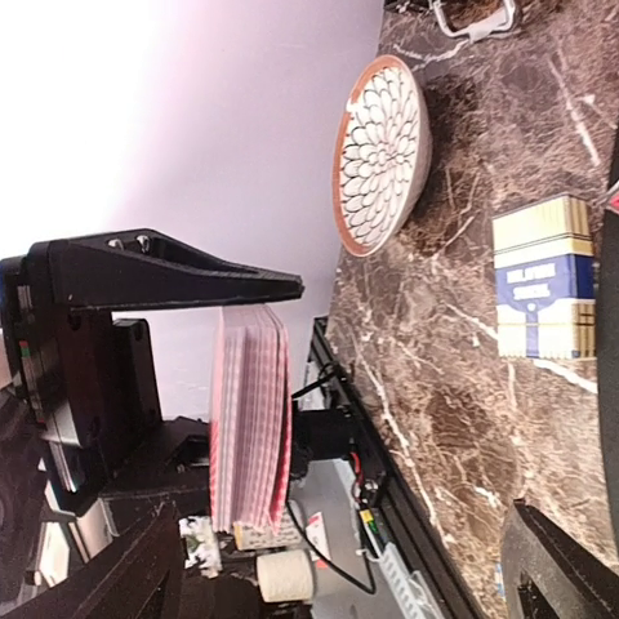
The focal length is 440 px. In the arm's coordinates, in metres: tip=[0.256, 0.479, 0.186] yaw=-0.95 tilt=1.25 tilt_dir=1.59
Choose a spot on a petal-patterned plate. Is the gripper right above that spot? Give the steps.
Petal-patterned plate: pixel (383, 142)
Where the gripper would land: (343, 534)
Gap right in the image ~ -0.284 m, after correcting for the viewing angle (in raw pixels, the point is right of the landing spot)
Gap up in the image ~ 0.270 m
Image right, in the arm's axes = (cos(yaw), sin(yaw)) = (cos(-0.95), sin(-0.95)) = (0.582, -0.813)
Image up, in the arm's axes = (-sin(yaw), cos(yaw)) = (0.813, 0.582)
Move = gap right * image right + gap up * image up = -0.284 * (0.582, -0.813) + 0.270 * (0.813, 0.582) = (0.054, 0.388) m
Target = tip + move = (0.256, 0.479) + (0.054, 0.388) = (0.310, 0.867) m
Length of the move = sqrt(0.054**2 + 0.388**2) = 0.392 m
Lined up (within 0.02 m)? 0.392 >= 0.02, so no
